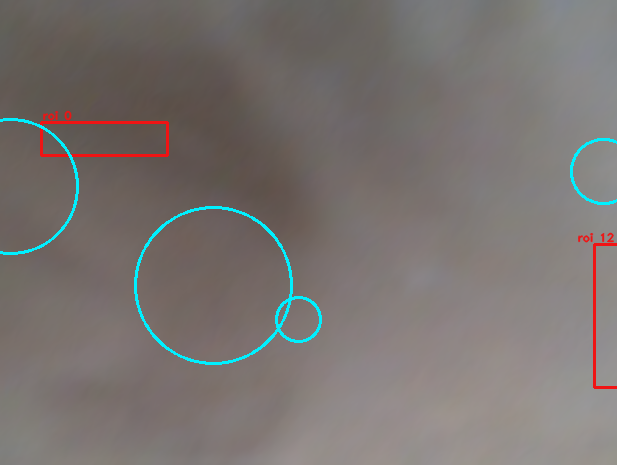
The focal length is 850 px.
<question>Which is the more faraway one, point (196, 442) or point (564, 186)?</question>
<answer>Point (564, 186).</answer>
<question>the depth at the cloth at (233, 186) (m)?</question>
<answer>0.166 meters.</answer>
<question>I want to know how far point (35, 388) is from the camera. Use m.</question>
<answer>0.149 meters.</answer>
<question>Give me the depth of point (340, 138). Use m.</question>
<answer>0.173 meters.</answer>
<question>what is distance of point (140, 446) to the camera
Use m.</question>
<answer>0.154 meters.</answer>
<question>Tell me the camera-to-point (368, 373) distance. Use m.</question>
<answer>0.176 meters.</answer>
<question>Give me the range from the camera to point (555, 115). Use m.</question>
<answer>0.190 meters.</answer>
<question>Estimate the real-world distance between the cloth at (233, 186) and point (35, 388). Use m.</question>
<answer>0.054 meters.</answer>
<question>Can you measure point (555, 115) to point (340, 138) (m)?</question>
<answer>0.050 meters.</answer>
